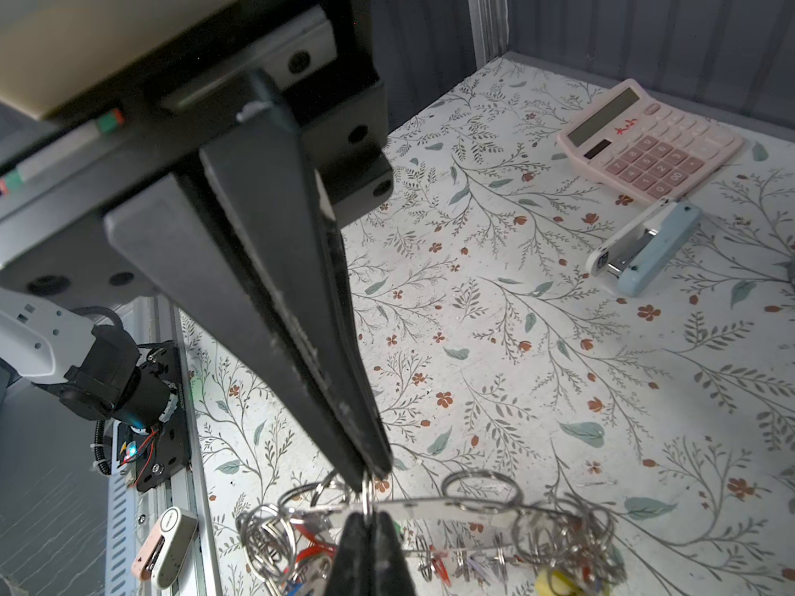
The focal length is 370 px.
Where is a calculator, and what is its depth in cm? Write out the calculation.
Position in the image: (637, 145)
Endpoints: (581, 113), (706, 177)
Apparent size = sqrt((706 - 581)^2 + (177 - 113)^2) = 140 px
Physical size ≈ 14.8 cm
Distance from the camera = focal length * physical size / apparent size = 370 * 14.8 / 140 = 39.1 cm
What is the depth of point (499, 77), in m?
0.64
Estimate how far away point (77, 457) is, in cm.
51.5
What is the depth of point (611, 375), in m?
0.32
